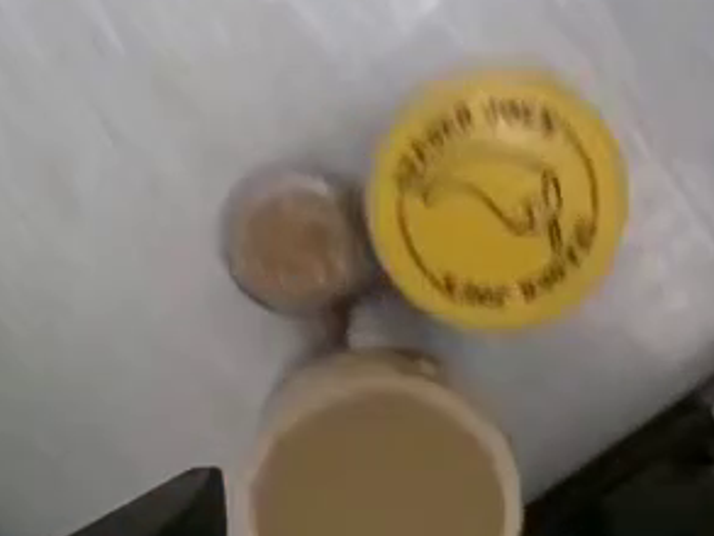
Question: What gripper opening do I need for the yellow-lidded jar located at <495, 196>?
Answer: About 4.8cm across.

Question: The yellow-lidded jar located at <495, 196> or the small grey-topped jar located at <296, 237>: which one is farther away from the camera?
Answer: The small grey-topped jar is the farther one.

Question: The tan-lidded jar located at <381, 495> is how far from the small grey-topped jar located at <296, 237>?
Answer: 7.2cm or so.

